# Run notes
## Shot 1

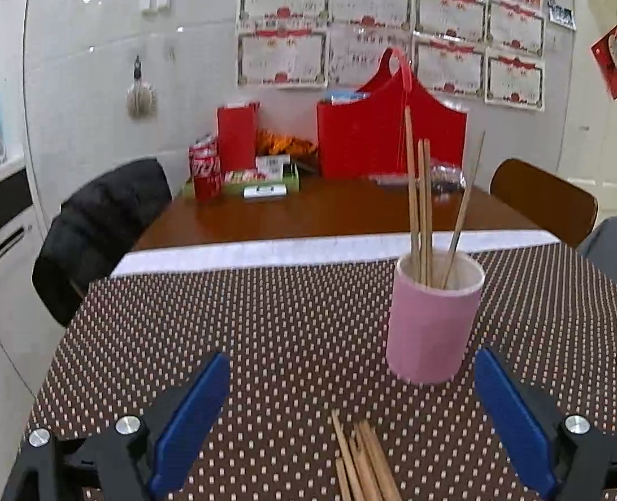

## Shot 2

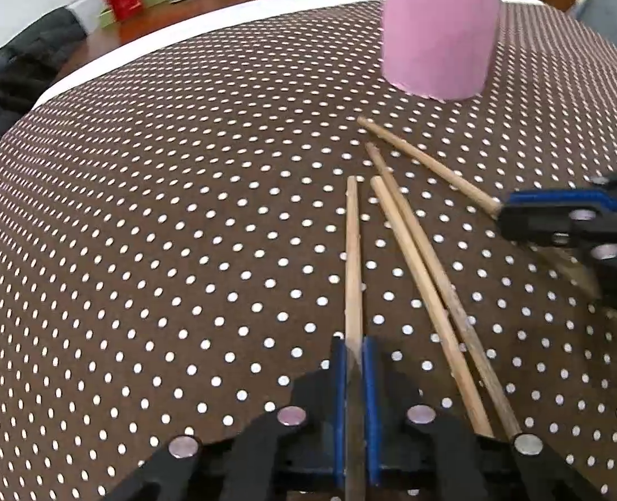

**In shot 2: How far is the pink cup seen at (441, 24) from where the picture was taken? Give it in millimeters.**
167 millimetres.

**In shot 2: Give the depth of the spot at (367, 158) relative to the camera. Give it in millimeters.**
190 millimetres.

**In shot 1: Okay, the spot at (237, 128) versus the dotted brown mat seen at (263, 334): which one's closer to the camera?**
The dotted brown mat seen at (263, 334).

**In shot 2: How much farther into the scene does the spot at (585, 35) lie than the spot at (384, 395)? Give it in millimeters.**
230 millimetres.

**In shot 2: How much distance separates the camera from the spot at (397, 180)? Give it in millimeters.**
179 millimetres.

